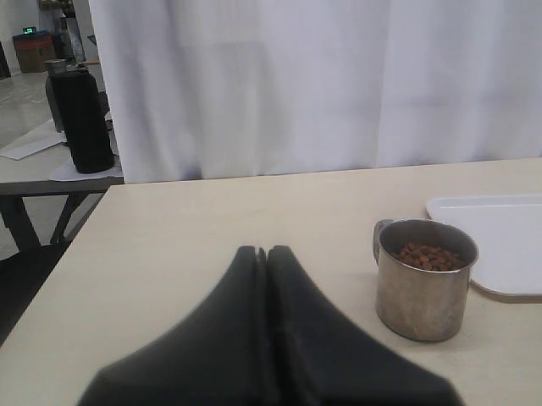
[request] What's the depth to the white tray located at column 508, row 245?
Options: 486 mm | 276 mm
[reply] 486 mm
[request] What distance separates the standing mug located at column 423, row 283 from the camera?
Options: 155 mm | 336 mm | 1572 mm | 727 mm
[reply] 336 mm
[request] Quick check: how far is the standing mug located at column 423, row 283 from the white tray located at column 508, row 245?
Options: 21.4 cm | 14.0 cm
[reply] 21.4 cm
